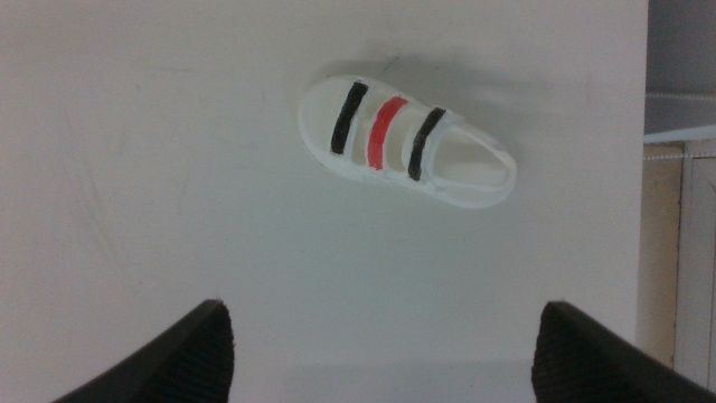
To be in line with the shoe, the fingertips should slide 17 mm right.
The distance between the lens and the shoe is 256 mm.
